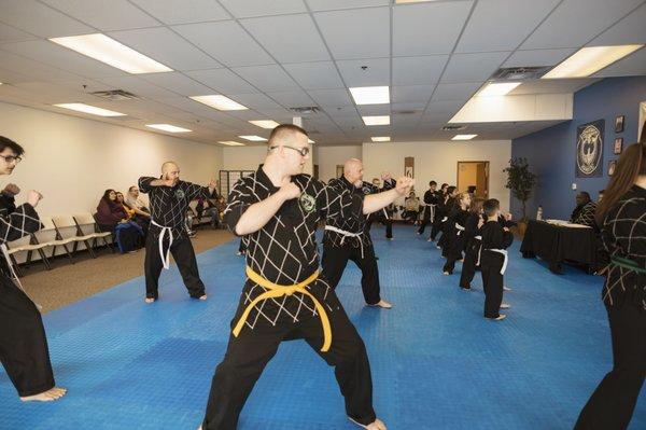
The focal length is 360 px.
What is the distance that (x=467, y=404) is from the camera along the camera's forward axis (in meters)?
2.05

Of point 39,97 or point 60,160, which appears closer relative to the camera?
point 39,97

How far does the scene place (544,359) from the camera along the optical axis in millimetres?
2594

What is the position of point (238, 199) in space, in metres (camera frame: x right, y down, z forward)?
(-0.35, -0.06, 1.50)

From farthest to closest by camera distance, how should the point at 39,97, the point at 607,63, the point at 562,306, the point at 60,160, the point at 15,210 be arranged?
the point at 60,160, the point at 39,97, the point at 607,63, the point at 562,306, the point at 15,210

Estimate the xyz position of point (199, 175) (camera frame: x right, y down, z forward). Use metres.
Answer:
(-3.96, -1.28, 11.52)

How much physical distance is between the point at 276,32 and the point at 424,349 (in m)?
2.96

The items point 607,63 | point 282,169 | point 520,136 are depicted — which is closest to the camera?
point 282,169

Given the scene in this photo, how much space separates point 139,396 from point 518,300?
3706 millimetres

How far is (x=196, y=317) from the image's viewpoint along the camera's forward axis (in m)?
3.42

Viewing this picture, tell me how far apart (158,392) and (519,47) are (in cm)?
443

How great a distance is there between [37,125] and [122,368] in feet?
19.4

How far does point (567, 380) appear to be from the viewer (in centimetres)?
231

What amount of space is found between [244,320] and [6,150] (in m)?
1.62

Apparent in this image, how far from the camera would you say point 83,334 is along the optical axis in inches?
121

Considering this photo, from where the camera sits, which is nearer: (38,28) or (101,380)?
(101,380)

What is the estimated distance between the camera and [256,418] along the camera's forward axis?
194cm

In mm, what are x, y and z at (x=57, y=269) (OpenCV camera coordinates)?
(-4182, 865, 5645)

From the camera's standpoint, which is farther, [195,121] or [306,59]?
[195,121]

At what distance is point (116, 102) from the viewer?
5871 millimetres

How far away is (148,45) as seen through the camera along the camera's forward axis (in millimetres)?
3463

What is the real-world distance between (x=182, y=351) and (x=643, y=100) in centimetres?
657

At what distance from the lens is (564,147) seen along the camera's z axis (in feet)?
24.8
